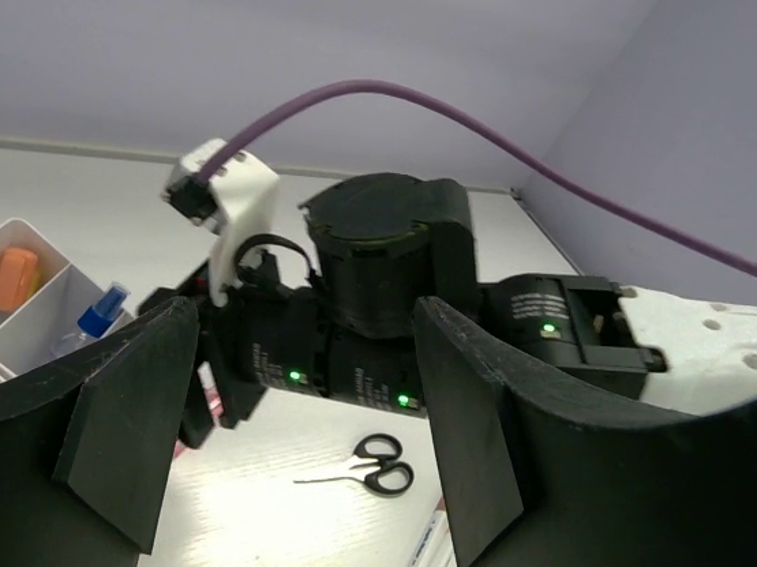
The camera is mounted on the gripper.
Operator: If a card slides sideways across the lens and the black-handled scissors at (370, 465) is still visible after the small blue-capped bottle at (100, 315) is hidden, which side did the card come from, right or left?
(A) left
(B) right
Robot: A
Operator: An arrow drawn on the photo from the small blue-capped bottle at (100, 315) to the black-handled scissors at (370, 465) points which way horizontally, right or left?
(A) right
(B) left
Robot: A
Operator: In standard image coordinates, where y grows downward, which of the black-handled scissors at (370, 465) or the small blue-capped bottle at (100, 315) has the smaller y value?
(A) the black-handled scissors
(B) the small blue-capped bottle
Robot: B
